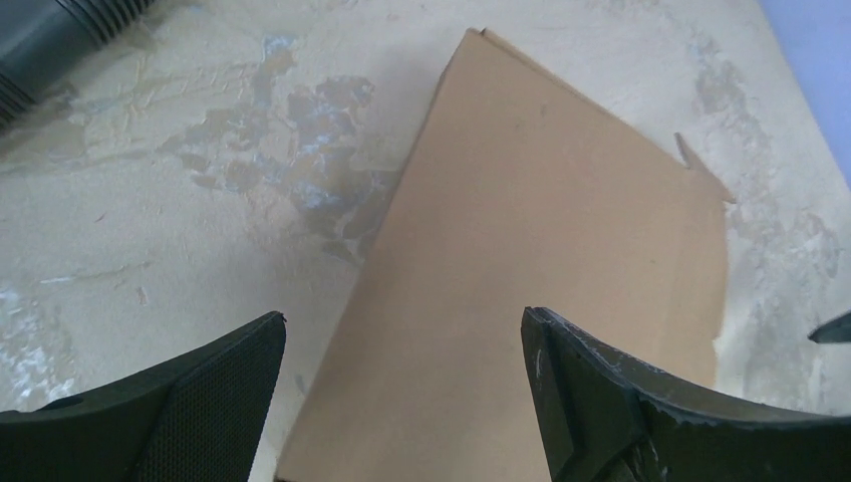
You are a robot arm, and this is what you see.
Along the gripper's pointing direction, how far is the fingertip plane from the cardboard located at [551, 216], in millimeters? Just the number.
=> 98
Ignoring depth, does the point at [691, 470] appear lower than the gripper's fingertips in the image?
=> yes
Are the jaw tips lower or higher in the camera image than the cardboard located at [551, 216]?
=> lower
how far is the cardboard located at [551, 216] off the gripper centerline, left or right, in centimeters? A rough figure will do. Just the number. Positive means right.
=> 8
